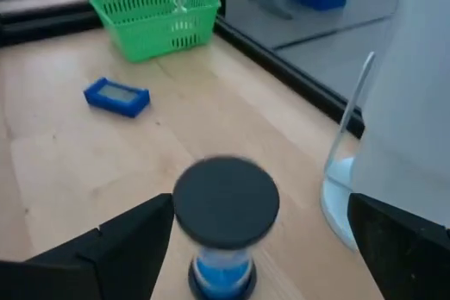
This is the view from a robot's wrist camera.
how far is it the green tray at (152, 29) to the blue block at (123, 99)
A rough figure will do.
~12 cm
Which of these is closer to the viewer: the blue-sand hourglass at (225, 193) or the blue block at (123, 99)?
The closer one is the blue-sand hourglass.
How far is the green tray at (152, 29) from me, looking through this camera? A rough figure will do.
Its depth is about 36 cm.
